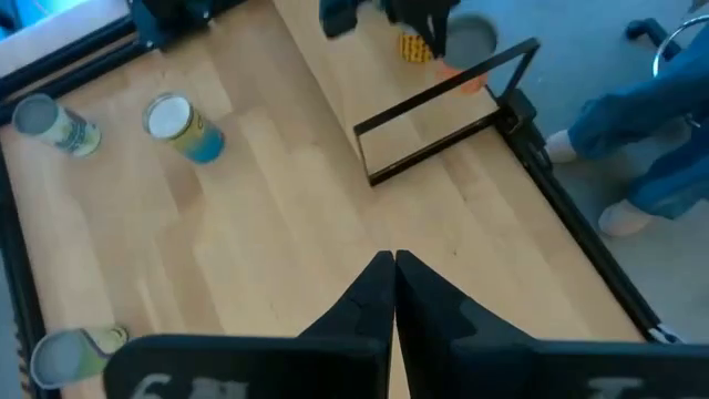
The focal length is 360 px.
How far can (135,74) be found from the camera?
24.34 inches

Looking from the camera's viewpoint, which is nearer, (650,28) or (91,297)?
(91,297)

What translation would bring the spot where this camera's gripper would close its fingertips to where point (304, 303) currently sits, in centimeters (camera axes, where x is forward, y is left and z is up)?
(37.7, 8.3, -11.7)

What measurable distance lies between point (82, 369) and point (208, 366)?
531 mm

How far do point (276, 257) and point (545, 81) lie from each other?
1.39 metres

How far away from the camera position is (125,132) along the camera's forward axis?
590mm

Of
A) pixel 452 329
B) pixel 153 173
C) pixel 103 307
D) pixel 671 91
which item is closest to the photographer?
pixel 452 329

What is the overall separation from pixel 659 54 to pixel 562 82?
0.30 m

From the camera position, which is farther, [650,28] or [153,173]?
[650,28]

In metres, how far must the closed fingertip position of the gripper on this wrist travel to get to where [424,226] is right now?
0.40

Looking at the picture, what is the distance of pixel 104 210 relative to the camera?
1.826 feet

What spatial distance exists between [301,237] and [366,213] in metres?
0.10

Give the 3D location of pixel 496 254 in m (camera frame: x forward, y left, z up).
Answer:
(0.476, -0.186, -0.068)

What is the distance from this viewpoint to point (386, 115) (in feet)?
1.14

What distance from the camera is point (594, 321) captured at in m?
0.44

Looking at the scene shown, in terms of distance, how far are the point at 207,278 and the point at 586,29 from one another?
1724mm

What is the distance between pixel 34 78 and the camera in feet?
2.04

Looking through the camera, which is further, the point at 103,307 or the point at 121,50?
the point at 121,50

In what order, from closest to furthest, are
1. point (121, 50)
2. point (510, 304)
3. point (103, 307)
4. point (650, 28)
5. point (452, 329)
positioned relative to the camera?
point (452, 329) < point (510, 304) < point (103, 307) < point (121, 50) < point (650, 28)

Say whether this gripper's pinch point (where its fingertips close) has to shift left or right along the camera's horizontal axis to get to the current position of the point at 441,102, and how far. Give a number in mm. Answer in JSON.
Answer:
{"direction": "right", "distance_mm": 105}

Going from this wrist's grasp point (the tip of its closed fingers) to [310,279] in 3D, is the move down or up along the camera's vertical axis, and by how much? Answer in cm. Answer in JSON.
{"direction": "down", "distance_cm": 8.7}

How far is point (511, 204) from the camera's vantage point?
49.1 cm

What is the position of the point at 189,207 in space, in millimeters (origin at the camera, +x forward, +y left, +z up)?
(542, 255, -7)

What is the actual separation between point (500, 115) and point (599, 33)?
137.7 centimetres

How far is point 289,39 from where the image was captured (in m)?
0.60

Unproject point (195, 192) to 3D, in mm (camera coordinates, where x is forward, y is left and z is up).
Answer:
(548, 249, 16)

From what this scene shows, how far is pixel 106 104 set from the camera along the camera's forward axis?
0.61 m
